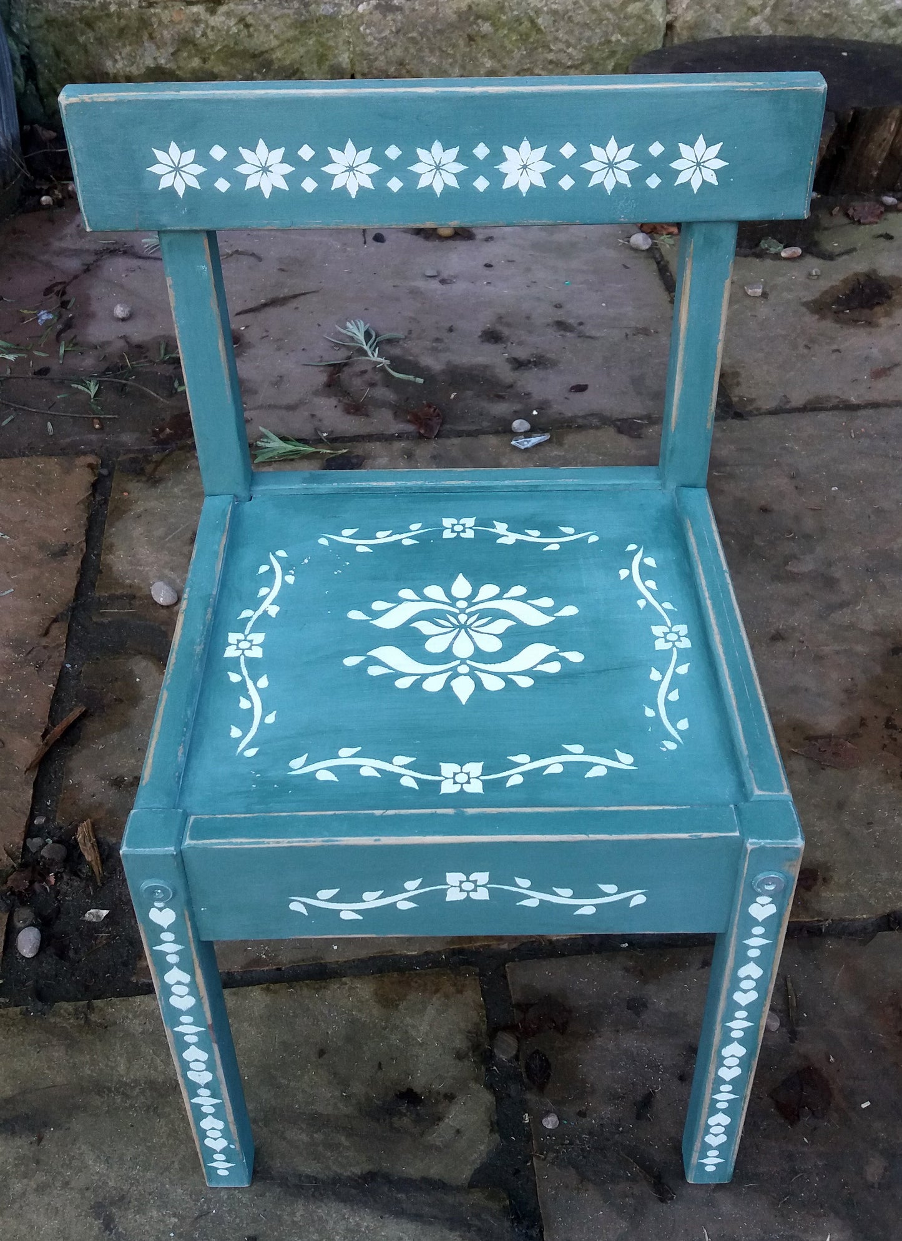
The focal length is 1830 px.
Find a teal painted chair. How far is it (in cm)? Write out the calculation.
Pixel: (455, 587)
Endpoints: (441, 81), (694, 1175)
Apparent size = √((694 - 441)² + (1175 - 81)²) = 1123 px
Actual size ≈ 46.2 cm
Depth = focal length · actual size / apparent size = 1830 · 46.2 / 1123 = 75.3 cm
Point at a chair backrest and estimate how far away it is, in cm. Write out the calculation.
Pixel: (444, 185)
Endpoints: (78, 191), (810, 185)
Apparent size = √((810 - 78)² + (191 - 185)²) = 732 px
Actual size ≈ 30.5 cm
Depth = focal length · actual size / apparent size = 1830 · 30.5 / 732 = 76.2 cm
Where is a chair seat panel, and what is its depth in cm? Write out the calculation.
Pixel: (459, 657)
Endpoints: (206, 662), (712, 652)
Apparent size = √((712 - 206)² + (662 - 652)²) = 506 px
Actual size ≈ 21.0 cm
Depth = focal length · actual size / apparent size = 1830 · 21.0 / 506 = 75.9 cm
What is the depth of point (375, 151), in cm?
76.0
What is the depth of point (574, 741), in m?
0.723
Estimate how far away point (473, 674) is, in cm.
75.7
